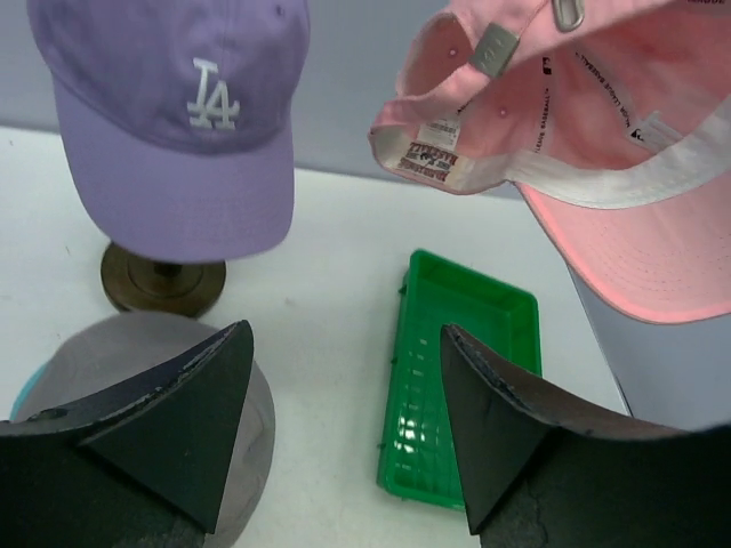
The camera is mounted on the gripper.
Does a forward translation of 8 inches leave the gripper's fingertips short of the point level with the lilac brim? Answer: no
So in this frame, is the gripper off to the right or the left of the grey hat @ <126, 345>? Answer: right
To get to the pink cap @ <592, 103> in this view, which way must the grey hat slide, left or right? Answer: right
From the lilac brim @ <166, 204>, in which camera directions and by how much does the pink cap @ <592, 103> lie? Left/right, up/down, forward/back please. (in inches) Answer: 10.3 to the right, then 2.2 up, then 1.2 back
If the lilac cap @ <174, 90> were picked up and set down at the pink cap @ <592, 103>, which way would it have moved across the image: left or right? Answer: right
which direction in depth does the lilac cap @ <174, 90> travel to get to the grey hat: farther from the camera or closer to it? Answer: farther
The grey hat is the goal: which vertical direction on screen gets the lilac brim there? Answer: down
